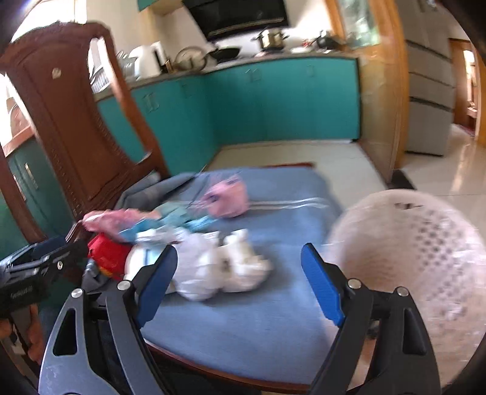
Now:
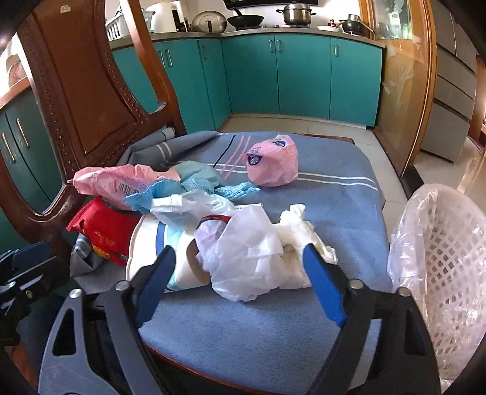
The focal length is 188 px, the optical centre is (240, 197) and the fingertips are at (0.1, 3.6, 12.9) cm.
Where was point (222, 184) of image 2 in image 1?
[193, 218]
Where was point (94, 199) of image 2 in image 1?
[99, 234]
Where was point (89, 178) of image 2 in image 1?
[94, 219]
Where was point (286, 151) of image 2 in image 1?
[235, 188]
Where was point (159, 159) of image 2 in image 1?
[147, 201]
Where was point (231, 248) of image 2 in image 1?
[184, 262]
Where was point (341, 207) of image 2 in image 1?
[287, 227]
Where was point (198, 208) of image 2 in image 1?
[167, 237]
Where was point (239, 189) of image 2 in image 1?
[201, 221]
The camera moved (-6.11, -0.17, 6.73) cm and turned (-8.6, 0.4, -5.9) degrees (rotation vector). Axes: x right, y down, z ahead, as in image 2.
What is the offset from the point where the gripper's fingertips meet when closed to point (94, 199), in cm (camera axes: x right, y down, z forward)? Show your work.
In image 1: (99, 234)
Lens distortion: too large to triangulate
Depth ≈ 18.0 cm
Right of the camera ≈ -18.1 cm
Down from the camera ≈ 0.3 cm
From the fingertips = (right, down, depth) - fingertips = (-18.1, 0.3, 18.0) - (0.1, 3.6, 12.9) = (-18.2, -3.3, 5.1) cm
If I closed now, would that point be between the fingertips? no
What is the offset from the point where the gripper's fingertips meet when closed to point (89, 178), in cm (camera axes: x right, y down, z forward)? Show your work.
In image 1: (94, 219)
Lens distortion: too large to triangulate
Depth ≈ 15.0 cm
Right of the camera ≈ -16.2 cm
Down from the camera ≈ -2.0 cm
From the fingertips = (right, down, depth) - fingertips = (-16.2, -2.0, 15.0) - (0.1, 3.6, 12.9) = (-16.3, -5.6, 2.1) cm
If I closed now, would that point be between the fingertips? no
